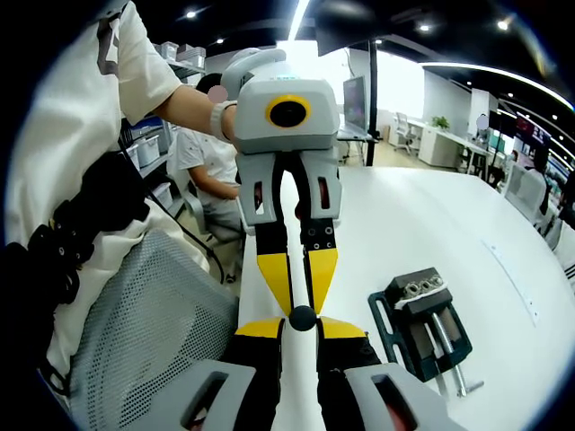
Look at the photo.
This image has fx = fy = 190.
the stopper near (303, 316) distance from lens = 11.7 cm.
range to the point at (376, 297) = 24.6 cm.
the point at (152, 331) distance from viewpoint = 13.3 cm.
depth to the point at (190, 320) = 18.5 cm.
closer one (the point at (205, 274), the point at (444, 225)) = The point at (205, 274).
